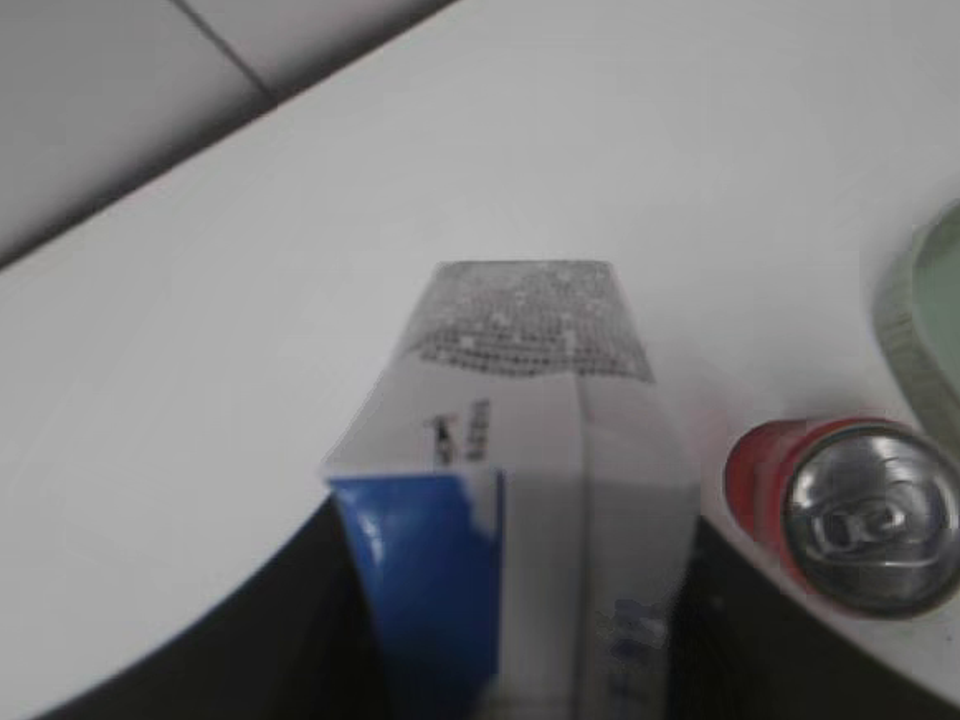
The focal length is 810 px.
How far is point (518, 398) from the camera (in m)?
0.091
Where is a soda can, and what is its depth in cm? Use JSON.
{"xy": [858, 504], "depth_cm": 24.5}
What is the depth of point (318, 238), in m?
0.429
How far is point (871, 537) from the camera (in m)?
0.242
